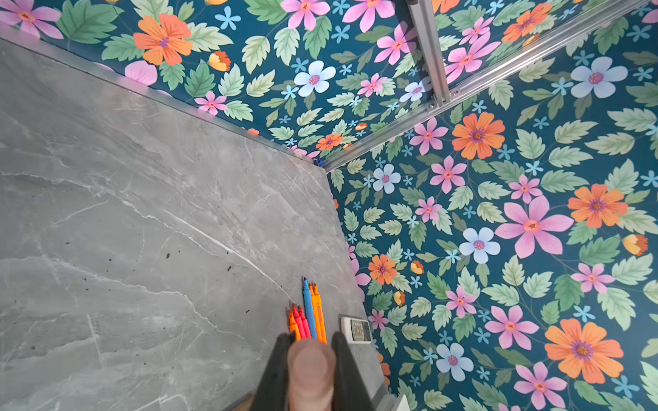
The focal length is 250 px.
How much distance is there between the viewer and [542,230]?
0.631 metres

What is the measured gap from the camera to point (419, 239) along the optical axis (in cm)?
76.2

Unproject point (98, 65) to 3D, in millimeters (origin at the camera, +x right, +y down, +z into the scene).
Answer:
(-330, -188, 341)

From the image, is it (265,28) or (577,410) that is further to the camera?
(577,410)

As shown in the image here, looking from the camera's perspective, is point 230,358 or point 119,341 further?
point 230,358

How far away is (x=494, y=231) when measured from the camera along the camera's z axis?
0.677 meters

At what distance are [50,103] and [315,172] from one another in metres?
0.583

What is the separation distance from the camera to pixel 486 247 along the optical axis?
0.683m

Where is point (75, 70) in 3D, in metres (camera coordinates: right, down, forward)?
(-0.324, -0.161, 0.301)

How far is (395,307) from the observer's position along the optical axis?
785 millimetres

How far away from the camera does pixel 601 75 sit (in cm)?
59.9

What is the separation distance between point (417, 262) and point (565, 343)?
339mm

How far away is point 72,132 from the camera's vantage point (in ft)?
0.910

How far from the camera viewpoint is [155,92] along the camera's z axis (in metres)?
0.402

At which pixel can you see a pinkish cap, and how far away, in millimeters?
(311,381), 69 millimeters

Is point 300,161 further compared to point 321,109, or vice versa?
point 300,161

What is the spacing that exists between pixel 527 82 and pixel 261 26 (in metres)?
0.660

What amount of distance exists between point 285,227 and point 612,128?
28.93 inches
